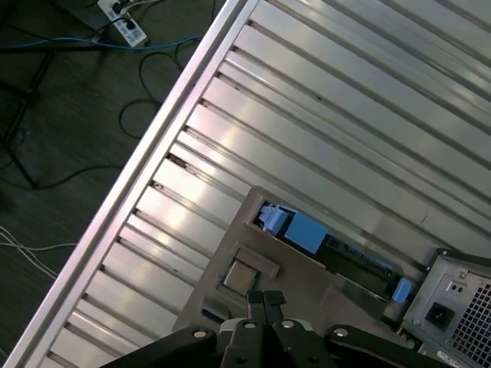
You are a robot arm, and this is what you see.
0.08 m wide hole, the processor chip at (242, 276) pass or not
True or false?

true

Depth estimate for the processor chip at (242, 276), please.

I'd say 0.36 m.

